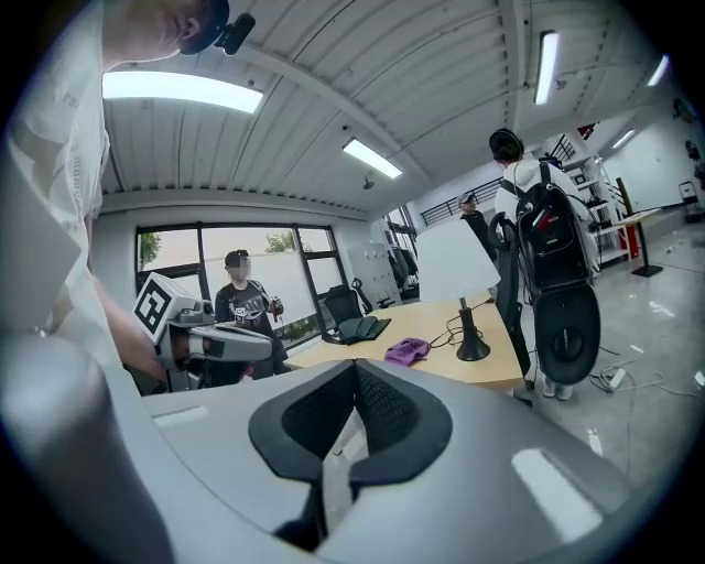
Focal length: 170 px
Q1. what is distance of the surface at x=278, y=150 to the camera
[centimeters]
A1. 167 cm

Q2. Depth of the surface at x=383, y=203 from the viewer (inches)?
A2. 167 in

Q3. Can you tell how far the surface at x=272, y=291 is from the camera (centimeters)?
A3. 259 cm

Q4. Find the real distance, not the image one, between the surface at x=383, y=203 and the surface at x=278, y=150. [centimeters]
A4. 312 cm

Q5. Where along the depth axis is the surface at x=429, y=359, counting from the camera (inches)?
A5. 18 in

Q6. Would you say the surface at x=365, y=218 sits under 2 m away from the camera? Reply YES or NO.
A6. NO

